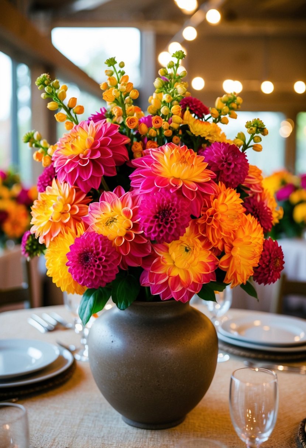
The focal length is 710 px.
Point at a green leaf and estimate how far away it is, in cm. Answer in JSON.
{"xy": [93, 302], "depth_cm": 108.3}
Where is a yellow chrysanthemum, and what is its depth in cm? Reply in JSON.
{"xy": [242, 252], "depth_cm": 107.7}
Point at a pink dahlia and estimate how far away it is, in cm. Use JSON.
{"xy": [174, 174], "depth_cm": 103.4}
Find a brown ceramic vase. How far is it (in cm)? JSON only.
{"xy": [153, 361], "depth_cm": 110.0}
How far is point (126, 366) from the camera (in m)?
1.11
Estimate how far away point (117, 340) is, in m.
1.12
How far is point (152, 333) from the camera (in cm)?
111.2
